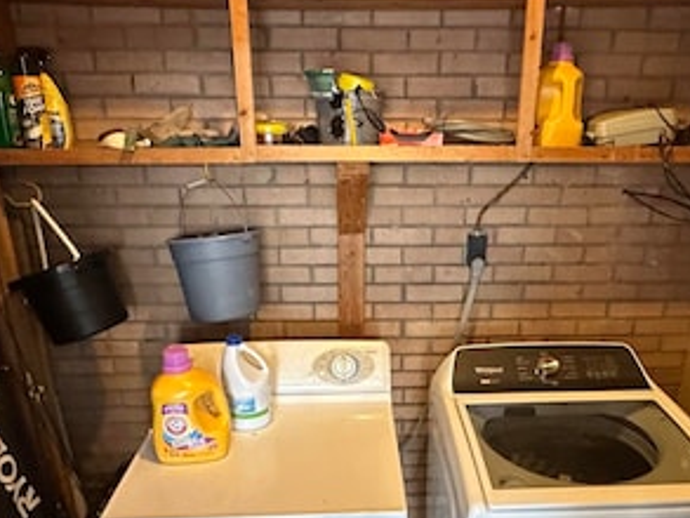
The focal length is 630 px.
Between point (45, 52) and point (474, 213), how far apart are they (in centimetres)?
127

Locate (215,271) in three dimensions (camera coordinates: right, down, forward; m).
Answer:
(-0.35, 0.05, 1.74)

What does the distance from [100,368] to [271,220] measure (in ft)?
2.53

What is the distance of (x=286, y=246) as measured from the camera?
1.98 m

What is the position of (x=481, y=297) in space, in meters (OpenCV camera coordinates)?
(0.45, 0.14, 2.01)

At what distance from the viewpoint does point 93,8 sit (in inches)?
71.4

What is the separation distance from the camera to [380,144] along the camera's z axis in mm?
1648

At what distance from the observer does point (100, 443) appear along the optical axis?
215cm

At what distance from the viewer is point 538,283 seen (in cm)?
199

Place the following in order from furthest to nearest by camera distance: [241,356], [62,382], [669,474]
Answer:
[62,382]
[241,356]
[669,474]

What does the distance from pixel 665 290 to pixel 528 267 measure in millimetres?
461

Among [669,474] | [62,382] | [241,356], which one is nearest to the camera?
[669,474]

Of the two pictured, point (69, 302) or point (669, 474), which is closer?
point (669, 474)

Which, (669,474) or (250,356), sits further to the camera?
(250,356)

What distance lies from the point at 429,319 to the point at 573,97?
2.60ft

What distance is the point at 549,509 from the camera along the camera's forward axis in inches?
48.1

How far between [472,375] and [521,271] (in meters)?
0.42

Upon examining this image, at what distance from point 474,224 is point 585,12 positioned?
649mm

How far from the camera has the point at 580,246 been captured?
195cm

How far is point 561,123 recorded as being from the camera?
1645mm

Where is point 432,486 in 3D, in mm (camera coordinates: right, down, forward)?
(273, 704, 1841)

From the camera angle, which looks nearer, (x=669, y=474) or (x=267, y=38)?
(x=669, y=474)

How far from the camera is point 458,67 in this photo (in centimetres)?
183
